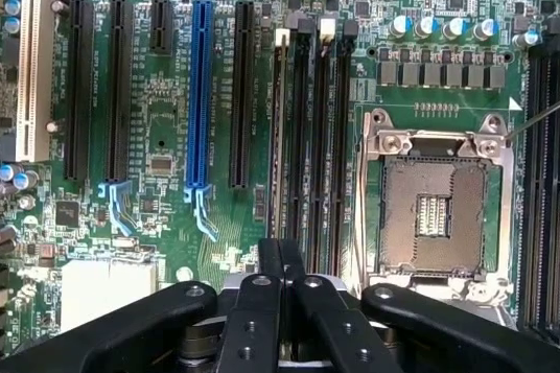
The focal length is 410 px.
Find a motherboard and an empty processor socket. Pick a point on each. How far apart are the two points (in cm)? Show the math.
Motherboard: pixel (163, 139), depth ≈ 20.7 cm
Empty processor socket: pixel (430, 203), depth ≈ 20.0 cm
Difference across the image ≈ 13.6 cm
Depth difference = 20.7 - 20.0 = 0.7 cm
Total distance = sqrt(difference across the image^2 + depth difference^2) = sqrt(13.6^2 + 0.7^2) = 13.6 cm
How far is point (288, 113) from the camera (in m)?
0.202
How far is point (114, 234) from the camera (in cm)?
20.8
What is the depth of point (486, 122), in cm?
19.9
